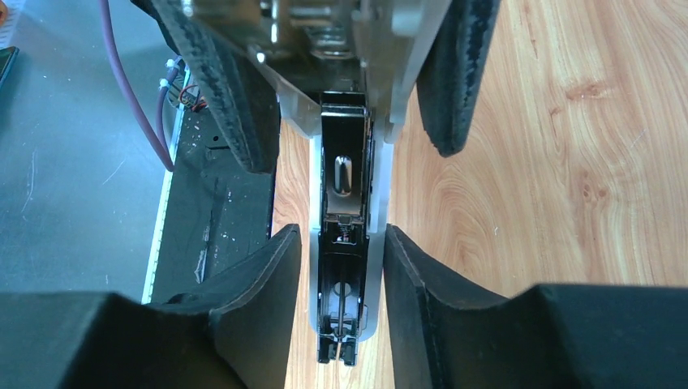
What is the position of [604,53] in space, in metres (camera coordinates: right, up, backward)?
(0.232, 0.122, -0.302)

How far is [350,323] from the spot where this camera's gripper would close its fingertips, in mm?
38

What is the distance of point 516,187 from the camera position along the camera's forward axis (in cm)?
28.8

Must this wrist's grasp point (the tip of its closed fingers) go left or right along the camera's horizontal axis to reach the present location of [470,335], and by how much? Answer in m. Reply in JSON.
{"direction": "right", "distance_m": 0.024}

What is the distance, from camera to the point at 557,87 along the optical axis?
0.304 metres

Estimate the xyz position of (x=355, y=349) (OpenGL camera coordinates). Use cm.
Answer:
(0.6, -5.9, -13.1)

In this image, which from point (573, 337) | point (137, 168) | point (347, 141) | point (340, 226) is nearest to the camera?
point (573, 337)

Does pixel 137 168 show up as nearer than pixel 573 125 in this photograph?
No

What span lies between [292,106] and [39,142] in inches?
20.97

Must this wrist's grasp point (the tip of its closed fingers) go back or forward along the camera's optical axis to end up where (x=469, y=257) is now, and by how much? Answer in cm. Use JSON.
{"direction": "forward", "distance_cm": 13.1}

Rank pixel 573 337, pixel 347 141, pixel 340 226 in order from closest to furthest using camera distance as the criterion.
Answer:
pixel 573 337, pixel 347 141, pixel 340 226

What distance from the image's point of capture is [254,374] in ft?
0.244

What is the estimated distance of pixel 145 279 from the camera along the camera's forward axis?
1.135ft

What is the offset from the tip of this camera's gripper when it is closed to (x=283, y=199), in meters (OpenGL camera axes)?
(-0.049, 0.011, -0.189)

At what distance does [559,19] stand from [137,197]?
46.4 centimetres

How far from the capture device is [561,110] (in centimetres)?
29.7

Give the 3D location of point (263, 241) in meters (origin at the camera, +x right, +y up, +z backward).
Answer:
(-0.073, -0.046, -0.330)

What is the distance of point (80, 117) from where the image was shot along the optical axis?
0.447m

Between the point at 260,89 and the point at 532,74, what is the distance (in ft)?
1.067

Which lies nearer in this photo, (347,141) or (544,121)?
(347,141)

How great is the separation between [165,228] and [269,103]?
1.105 ft

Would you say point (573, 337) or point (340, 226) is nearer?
point (573, 337)

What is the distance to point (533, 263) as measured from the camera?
26.7 centimetres

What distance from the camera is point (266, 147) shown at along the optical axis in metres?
0.066

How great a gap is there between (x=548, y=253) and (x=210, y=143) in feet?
1.096

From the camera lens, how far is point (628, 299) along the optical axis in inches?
1.31

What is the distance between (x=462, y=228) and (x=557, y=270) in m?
0.074
